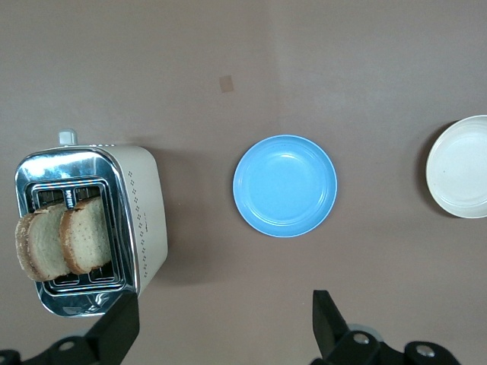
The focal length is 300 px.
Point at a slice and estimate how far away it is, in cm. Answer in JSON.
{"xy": [85, 243], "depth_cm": 39.8}
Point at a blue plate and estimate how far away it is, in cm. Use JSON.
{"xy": [284, 179], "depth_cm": 57.4}
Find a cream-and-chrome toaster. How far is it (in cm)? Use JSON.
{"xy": [71, 172], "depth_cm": 39.9}
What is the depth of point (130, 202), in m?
0.423
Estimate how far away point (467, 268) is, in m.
0.608
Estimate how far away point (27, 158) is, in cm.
40.0
